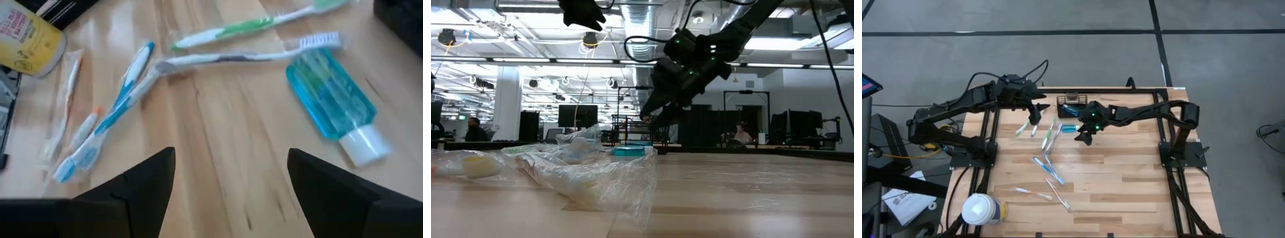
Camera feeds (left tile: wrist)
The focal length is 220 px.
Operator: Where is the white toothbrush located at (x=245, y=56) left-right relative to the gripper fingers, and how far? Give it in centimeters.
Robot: 2.1 cm right
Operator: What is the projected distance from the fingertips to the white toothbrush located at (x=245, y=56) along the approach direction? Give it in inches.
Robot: about 4.7 in
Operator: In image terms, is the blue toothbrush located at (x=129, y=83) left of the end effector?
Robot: yes
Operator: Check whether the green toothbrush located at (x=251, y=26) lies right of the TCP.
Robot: yes
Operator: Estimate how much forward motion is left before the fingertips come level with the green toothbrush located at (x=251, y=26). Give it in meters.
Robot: about 0.146 m
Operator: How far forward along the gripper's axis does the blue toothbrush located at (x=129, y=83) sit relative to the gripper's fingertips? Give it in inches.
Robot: about 7.1 in
